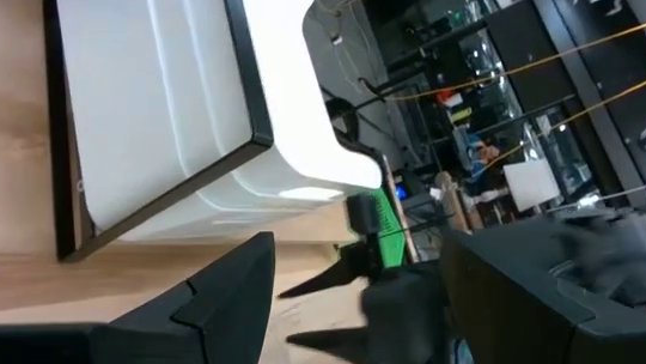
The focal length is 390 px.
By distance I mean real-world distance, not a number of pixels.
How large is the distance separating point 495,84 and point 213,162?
4.584m

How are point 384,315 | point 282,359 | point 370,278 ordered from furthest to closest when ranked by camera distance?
point 282,359 > point 370,278 > point 384,315

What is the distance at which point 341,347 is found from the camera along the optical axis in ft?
1.028

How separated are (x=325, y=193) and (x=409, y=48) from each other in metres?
4.812

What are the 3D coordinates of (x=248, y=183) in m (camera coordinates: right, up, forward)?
(-0.035, -0.001, 0.182)

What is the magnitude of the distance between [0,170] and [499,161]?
14.644 ft

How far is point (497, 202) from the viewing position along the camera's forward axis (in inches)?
93.23

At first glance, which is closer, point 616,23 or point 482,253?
point 482,253

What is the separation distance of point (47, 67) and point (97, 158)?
0.121 m

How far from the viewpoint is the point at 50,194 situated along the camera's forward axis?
0.243 metres

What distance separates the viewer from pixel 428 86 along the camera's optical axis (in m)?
4.552

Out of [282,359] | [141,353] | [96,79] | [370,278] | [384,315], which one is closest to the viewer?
[141,353]

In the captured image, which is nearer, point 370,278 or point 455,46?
point 370,278

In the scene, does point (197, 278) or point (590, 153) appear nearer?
point (197, 278)

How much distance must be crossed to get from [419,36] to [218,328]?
5.000 meters

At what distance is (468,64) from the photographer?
4.386m

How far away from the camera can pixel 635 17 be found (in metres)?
3.929

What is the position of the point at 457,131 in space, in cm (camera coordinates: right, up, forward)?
(148.6, 56.1, 428.0)

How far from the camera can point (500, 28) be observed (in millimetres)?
4287

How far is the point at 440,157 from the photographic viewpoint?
4.409 m

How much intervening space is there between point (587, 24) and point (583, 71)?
49.3 centimetres

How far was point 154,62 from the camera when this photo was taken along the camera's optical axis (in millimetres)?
182

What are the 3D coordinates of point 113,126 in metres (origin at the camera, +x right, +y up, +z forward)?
(-0.108, 0.029, 0.198)
